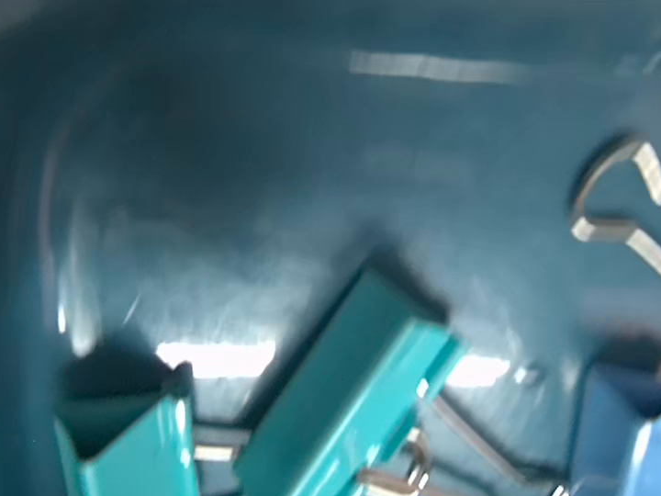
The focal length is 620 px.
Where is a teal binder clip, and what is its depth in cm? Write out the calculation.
Position in the image: (338, 421)
Edges: (285, 384), (390, 457)
Apparent span = sqrt((390 - 285)**2 + (457 - 384)**2) = 128 px
Physical span ~ 2.8 cm
Distance from the camera = focal length * physical span / apparent span = 620 * 2.8 / 128 = 13.6 cm
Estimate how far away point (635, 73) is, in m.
0.121
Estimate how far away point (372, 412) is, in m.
0.128
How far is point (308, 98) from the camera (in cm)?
11.5
